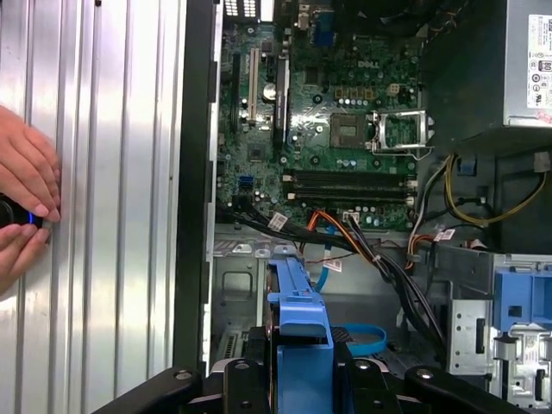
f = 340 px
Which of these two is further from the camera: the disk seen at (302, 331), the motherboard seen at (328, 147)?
the motherboard

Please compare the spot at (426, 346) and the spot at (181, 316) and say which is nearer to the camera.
the spot at (181, 316)

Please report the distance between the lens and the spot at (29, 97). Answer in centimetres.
approximately 42.3 cm

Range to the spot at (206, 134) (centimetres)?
approximately 25.3 cm

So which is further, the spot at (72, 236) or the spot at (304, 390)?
the spot at (72, 236)

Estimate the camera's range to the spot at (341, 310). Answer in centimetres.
approximately 43.2 cm

